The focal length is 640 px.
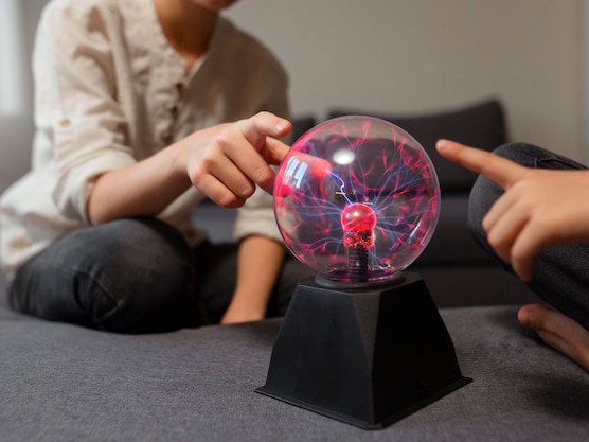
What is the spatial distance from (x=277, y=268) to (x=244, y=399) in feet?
1.91

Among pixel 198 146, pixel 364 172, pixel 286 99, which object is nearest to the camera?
pixel 364 172

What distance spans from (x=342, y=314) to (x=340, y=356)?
44 mm

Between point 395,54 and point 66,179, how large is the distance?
223 centimetres

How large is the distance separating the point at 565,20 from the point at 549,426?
2800mm

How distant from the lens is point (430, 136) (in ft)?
8.65

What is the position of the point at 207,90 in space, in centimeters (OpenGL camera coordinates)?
(-18, 27, -133)

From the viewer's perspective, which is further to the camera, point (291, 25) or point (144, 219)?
point (291, 25)

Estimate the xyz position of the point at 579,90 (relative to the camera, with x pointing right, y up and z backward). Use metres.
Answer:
(1.35, 0.62, -3.02)

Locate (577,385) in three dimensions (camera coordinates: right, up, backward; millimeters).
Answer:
(329, -191, -739)

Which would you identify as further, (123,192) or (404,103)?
(404,103)

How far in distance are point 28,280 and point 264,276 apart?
43 centimetres

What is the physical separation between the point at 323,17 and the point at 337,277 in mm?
2454

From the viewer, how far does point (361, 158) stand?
0.70 m

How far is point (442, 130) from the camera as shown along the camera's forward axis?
266cm

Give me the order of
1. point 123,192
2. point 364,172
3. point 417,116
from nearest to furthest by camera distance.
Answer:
point 364,172 < point 123,192 < point 417,116

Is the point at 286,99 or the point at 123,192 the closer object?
the point at 123,192

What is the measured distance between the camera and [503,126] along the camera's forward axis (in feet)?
9.03

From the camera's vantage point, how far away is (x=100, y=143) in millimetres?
1109

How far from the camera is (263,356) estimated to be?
2.89ft

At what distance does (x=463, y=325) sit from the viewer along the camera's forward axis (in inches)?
38.8

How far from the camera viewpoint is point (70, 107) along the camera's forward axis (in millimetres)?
1159

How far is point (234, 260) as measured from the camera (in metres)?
1.35
